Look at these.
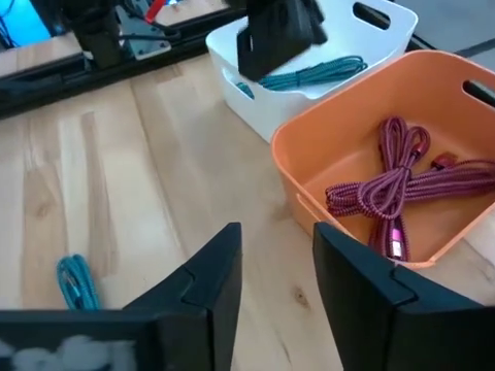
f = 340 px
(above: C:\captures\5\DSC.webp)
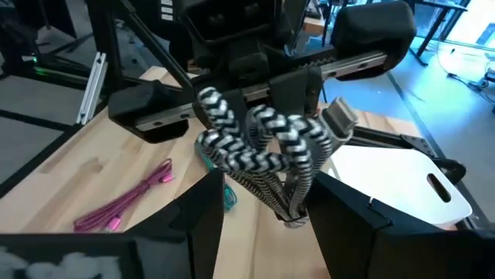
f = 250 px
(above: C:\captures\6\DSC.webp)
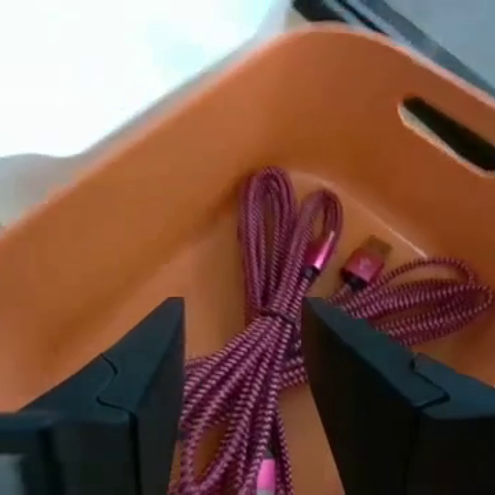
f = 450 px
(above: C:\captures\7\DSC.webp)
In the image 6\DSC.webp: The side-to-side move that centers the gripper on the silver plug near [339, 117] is 0.7 in right.
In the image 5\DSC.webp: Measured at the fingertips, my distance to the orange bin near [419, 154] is 9.9 in.
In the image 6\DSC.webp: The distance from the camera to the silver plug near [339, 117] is 3.0 in.
